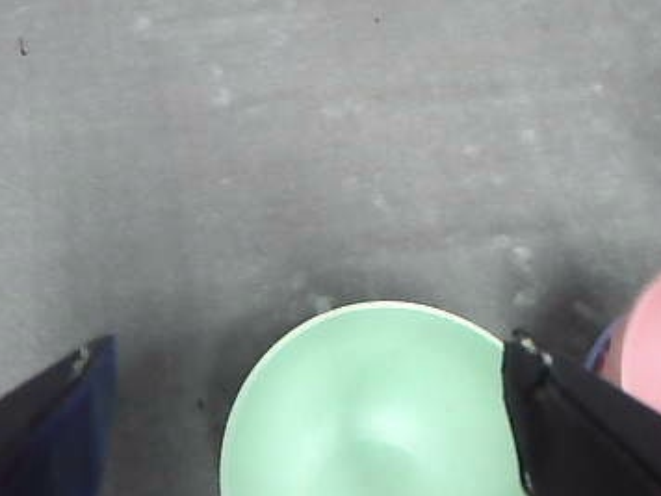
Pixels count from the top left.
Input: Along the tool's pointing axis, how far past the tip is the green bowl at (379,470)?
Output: about 8.7 inches
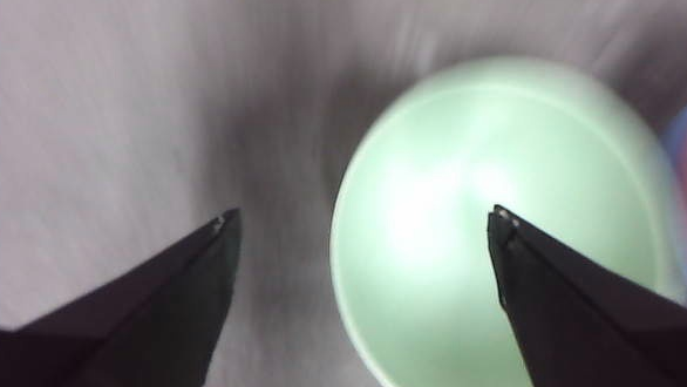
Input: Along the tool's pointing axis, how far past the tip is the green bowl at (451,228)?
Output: about 5.3 inches
